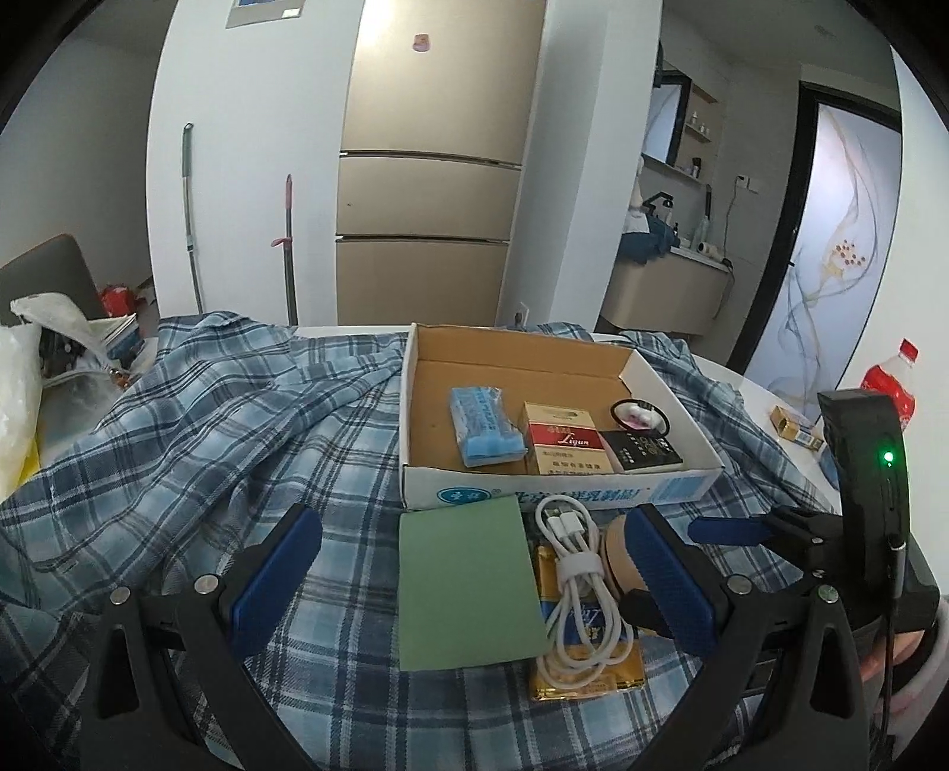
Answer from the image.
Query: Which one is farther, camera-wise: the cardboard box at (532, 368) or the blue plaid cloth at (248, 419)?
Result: cardboard box
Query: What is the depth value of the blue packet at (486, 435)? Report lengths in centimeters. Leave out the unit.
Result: 23.9
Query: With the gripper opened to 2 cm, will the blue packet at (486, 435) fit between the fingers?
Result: No.
